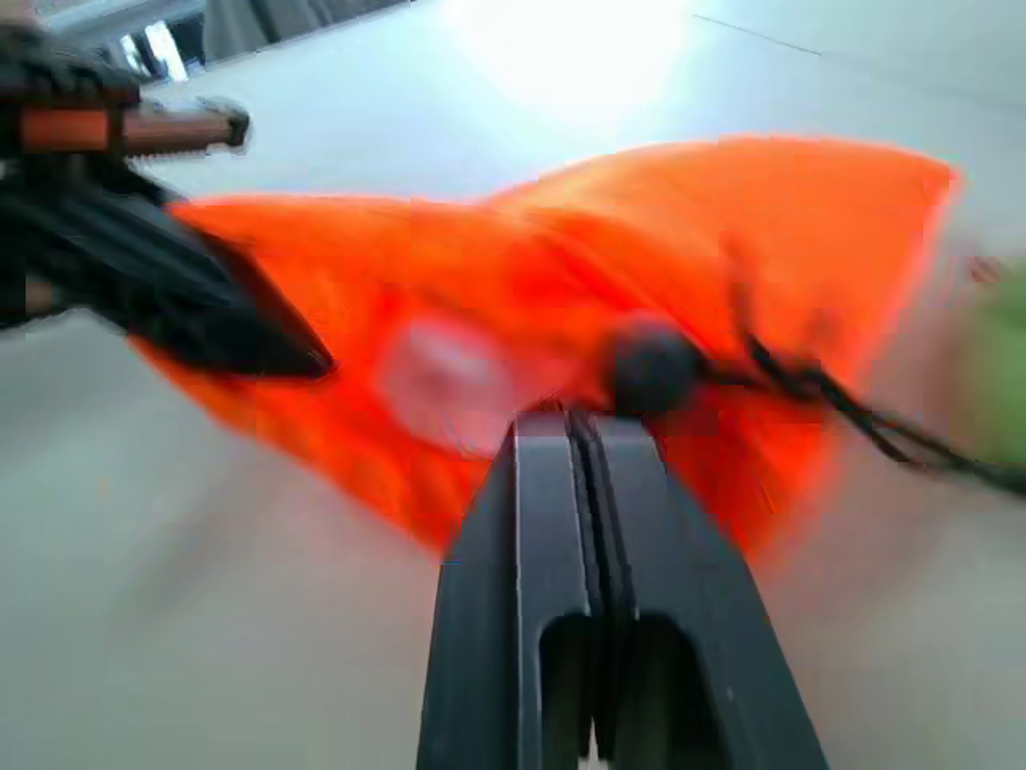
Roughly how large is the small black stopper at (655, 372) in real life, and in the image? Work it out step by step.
Physical size: about 1.4 cm
Opposite edges: (655, 321), (655, 416)
Size in pixels = 416 - 321 = 95 px
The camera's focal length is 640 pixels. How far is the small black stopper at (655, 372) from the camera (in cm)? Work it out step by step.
Depth = focal length * physical size / size in pixels = 640 * 1.4 / 95 = 9.4 cm
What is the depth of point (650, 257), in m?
0.112
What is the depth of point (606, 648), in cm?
6.1
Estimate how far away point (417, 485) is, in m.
0.144
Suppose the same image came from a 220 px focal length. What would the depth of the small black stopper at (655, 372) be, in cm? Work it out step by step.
Depth = focal length * physical size / size in pixels = 220 * 1.4 / 95 = 3.2 cm
